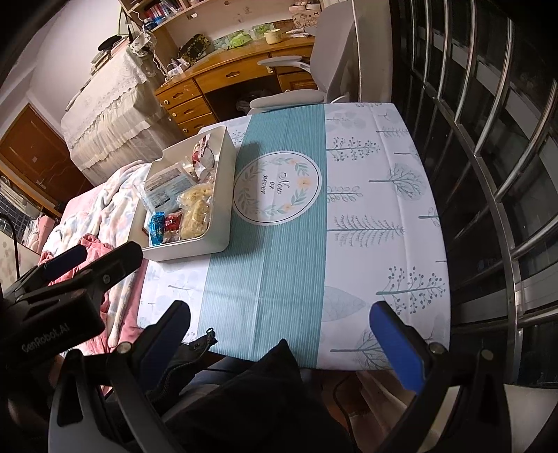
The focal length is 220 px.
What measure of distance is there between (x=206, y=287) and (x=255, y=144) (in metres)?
0.374

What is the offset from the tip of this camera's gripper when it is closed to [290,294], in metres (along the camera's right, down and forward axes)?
(0.016, 0.052, 0.213)

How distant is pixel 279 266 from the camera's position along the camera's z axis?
36.8cm

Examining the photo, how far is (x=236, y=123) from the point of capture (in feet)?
1.945

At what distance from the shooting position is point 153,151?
1446 millimetres

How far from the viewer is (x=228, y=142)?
0.462 meters

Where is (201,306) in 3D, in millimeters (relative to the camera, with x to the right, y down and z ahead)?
(-147, 126, 369)

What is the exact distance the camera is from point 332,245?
35.9cm

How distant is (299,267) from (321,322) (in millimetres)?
99

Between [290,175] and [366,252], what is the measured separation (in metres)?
0.229

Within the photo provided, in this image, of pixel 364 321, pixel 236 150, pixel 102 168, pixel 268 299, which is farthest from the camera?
pixel 102 168

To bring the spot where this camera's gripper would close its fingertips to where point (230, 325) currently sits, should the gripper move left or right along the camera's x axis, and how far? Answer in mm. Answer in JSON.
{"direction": "left", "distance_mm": 87}

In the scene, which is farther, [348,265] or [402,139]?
[402,139]

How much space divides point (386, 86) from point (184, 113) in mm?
1342

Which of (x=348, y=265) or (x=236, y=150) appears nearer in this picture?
(x=348, y=265)

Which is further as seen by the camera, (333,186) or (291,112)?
(291,112)

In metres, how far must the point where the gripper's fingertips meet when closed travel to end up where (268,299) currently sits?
0.228

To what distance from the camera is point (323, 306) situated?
32.1 cm

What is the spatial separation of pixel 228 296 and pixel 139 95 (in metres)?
1.591

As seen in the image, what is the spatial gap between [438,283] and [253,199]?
0.390 meters

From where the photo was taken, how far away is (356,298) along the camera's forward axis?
313 millimetres

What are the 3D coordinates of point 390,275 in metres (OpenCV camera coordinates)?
(0.180, 0.058, 0.312)

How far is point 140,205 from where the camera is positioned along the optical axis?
445mm

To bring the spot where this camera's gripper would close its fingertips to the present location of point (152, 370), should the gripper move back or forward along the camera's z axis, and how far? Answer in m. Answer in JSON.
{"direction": "back", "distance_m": 0.059}

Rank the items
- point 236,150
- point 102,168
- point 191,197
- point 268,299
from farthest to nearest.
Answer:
point 102,168, point 236,150, point 191,197, point 268,299

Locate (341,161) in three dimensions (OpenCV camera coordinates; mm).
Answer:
(134, -171, 431)

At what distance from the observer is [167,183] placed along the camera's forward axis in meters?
0.422
